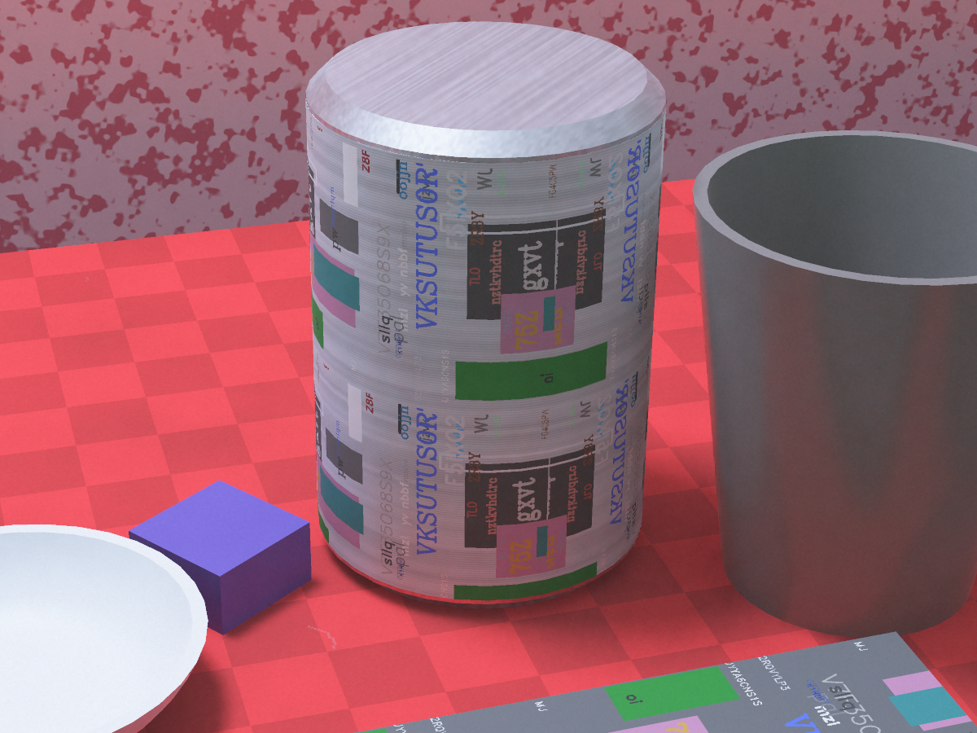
distance from the cup near 843,375 to the can near 483,306: 7.1 cm.
nearer to lens (the can near 483,306 / the spot at 282,11): The can near 483,306.
the spot at 619,485 depth (from camera): 43.3 cm.
the cup near 843,375 z-depth: 39.0 cm.
